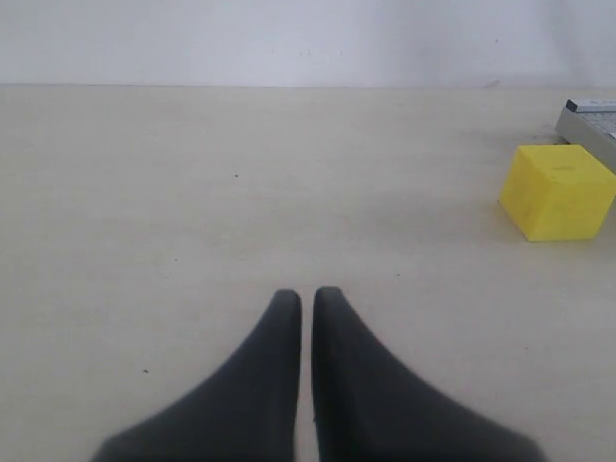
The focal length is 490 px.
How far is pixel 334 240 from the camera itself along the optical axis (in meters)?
0.41

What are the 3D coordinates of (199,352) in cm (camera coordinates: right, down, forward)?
(-6.8, 7.5, 31.2)

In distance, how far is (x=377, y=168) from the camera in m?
0.50

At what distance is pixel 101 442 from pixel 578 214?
0.38 meters

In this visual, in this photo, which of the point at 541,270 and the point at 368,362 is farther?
the point at 541,270

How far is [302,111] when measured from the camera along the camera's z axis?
60.0 cm

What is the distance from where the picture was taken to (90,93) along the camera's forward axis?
0.60m

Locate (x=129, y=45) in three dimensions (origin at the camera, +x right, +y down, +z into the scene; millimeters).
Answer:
(-219, -228, 604)

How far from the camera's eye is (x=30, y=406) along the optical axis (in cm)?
27.8

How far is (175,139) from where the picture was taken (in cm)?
52.5

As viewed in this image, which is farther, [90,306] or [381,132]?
[381,132]

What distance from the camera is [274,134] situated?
0.55 metres

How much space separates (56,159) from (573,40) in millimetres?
655

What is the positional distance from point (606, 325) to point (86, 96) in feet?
1.90

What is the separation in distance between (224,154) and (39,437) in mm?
309

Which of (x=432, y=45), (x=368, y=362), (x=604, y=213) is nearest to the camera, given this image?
(x=368, y=362)

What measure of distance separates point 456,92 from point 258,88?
0.892 feet

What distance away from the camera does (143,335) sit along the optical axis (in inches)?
12.59

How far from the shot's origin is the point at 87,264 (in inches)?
14.47

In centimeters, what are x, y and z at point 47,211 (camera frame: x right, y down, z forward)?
(-21.6, -1.6, 41.4)

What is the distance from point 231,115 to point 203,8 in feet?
0.44

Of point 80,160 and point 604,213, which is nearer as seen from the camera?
point 604,213

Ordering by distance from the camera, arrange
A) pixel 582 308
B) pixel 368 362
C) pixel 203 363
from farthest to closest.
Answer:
1. pixel 582 308
2. pixel 203 363
3. pixel 368 362
